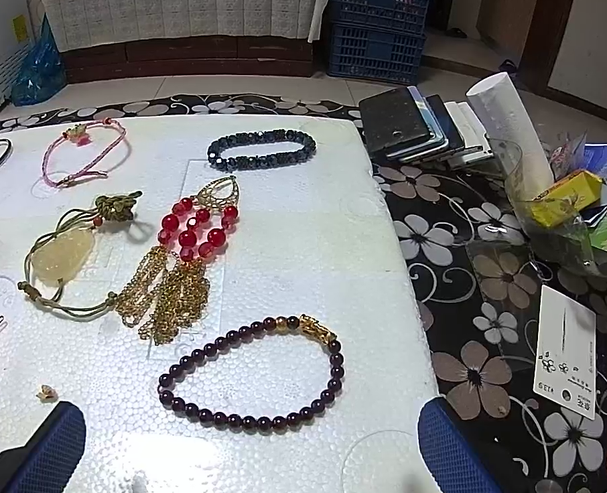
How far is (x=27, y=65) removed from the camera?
4.796 ft

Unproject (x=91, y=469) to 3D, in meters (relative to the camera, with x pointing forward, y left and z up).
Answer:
(0.119, 0.076, -0.080)

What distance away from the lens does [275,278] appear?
0.634 feet

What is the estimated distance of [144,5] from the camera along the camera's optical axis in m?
1.368

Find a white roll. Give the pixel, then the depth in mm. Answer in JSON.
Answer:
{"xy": [505, 111], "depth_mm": 353}

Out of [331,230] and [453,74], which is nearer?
[331,230]

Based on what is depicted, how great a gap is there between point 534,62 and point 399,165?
94.64 inches

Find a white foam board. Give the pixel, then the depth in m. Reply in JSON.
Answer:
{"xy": [254, 476], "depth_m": 0.128}

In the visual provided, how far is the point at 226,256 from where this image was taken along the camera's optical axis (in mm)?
200

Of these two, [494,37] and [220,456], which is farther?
[494,37]

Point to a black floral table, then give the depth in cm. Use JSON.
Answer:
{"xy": [488, 289], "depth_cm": 33.6}

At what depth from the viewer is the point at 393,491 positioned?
0.129 metres

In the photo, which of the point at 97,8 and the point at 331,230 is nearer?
the point at 331,230

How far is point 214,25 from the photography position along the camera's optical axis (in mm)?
1484

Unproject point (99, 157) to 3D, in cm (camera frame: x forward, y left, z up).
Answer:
(23.4, 12.6, 6.0)

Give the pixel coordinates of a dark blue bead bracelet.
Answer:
[262,148]

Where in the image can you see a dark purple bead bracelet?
(254, 372)

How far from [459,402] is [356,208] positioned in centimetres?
15.1

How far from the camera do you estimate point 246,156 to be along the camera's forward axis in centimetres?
25.3

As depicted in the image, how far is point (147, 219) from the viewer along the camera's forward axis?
21.4 cm

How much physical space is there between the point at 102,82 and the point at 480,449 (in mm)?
1924

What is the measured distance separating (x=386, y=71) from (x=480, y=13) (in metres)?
1.844
